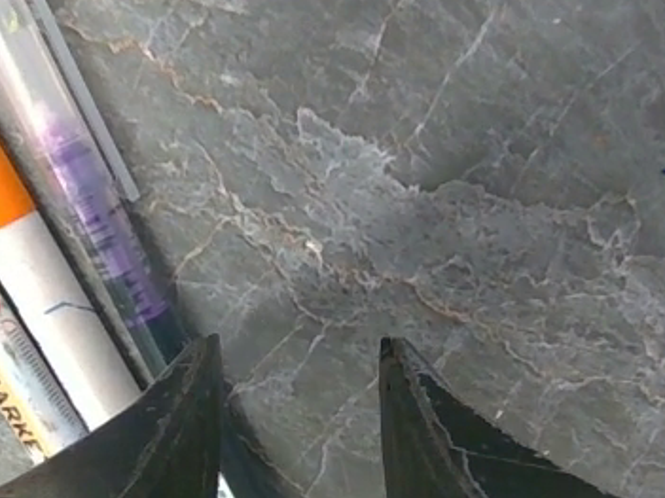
What's the depth of the purple pen located at (80, 184) in this frame (mm)? -> 144 millimeters
What's the depth of point (52, 413) in this frame (mm)? -> 157 millimeters
What's the depth of point (264, 313) in this frame (mm)? -> 165 millimeters
What's the depth of point (491, 343) in this frame (mm)? -> 168 millimeters
